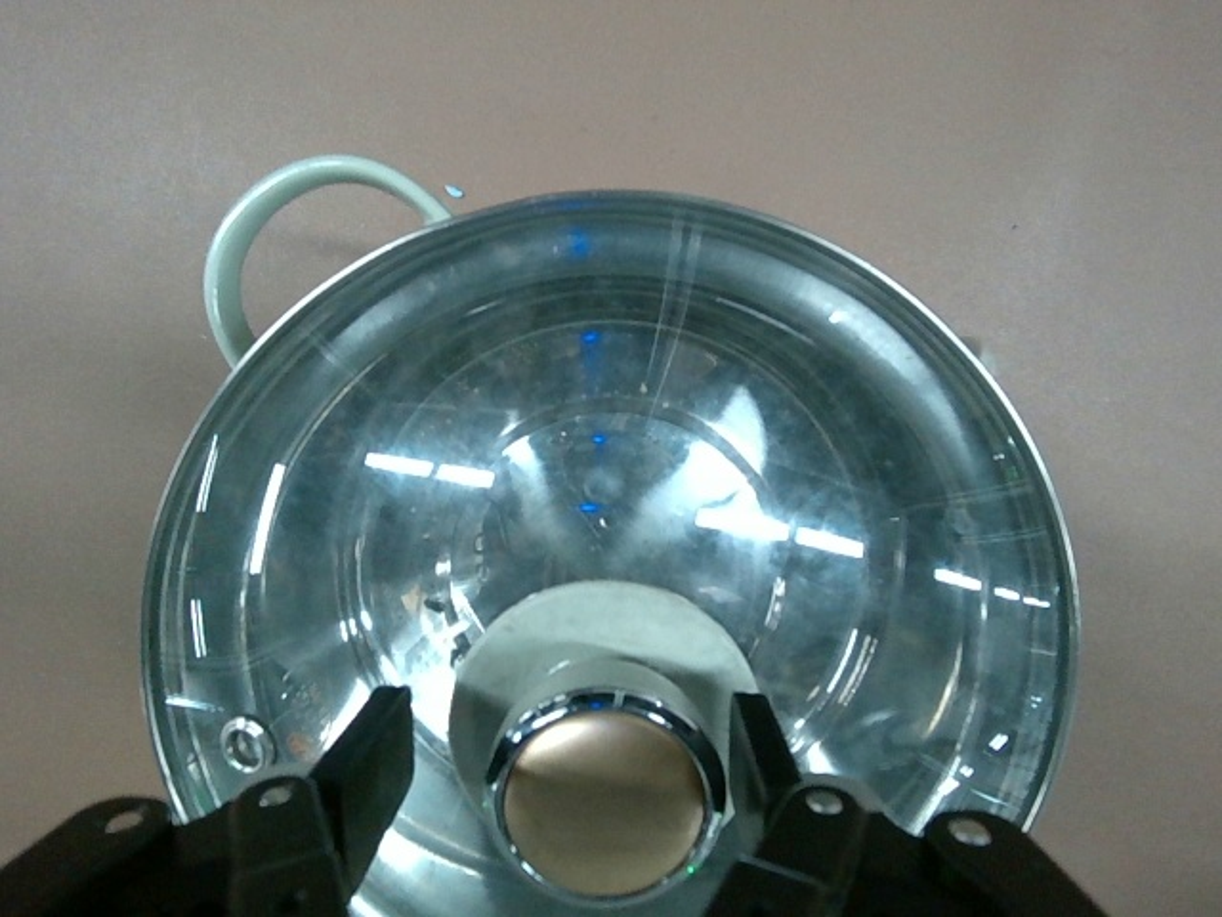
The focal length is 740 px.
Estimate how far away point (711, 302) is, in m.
0.198
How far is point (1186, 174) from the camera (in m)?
0.305
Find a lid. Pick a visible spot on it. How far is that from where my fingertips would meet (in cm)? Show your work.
Where the fingertips would meet: at (570, 746), depth ≈ 16.4 cm
Lid: at (329, 501), depth ≈ 21.0 cm
Ahead = object depth − fingertip depth = 21.0 − 16.4 = 4.6 cm
Right of the fingertips ≈ -7.2 cm
Down from the fingertips ≈ -5.2 cm
Straight-line distance = √(ahead² + right² + down²) = √(4.6² + (-7.2)² + (-5.2)²) = 10.0 cm
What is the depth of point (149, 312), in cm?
31.1
